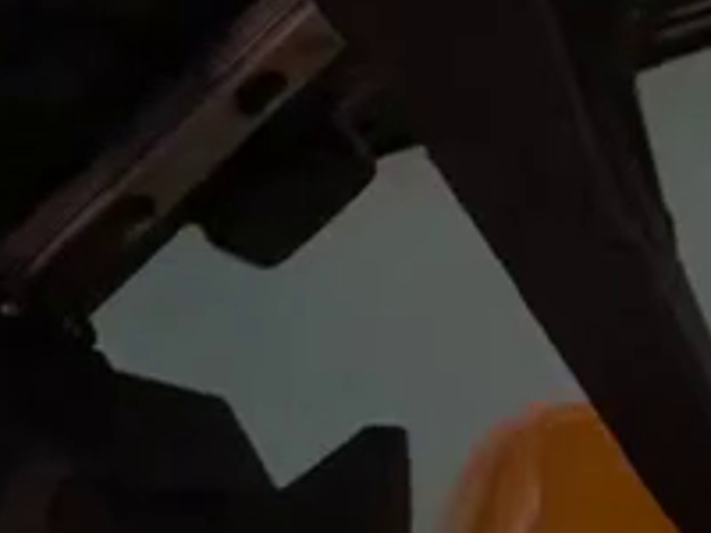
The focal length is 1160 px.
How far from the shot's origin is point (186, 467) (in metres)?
0.128

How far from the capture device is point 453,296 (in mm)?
356

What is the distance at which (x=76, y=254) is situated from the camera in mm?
135

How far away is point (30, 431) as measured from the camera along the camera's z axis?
117 mm

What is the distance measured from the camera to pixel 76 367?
0.130 m

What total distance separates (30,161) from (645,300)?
71 millimetres

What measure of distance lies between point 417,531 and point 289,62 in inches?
7.21

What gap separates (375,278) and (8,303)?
25.4 centimetres

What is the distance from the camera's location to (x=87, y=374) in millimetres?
130

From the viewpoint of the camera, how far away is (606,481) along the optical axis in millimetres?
106

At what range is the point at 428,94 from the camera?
0.101 meters

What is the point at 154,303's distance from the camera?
16.57 inches

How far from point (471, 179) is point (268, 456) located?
24.4 cm

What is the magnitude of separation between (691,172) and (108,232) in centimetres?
25.8

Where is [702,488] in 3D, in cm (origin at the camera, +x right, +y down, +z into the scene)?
(2.9, 1.8, 9.2)

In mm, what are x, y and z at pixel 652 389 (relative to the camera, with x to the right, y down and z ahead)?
(25, 10, 94)

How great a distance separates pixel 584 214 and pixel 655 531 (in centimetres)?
3.0

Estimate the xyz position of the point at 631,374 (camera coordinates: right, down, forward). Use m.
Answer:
(0.023, 0.009, 0.095)
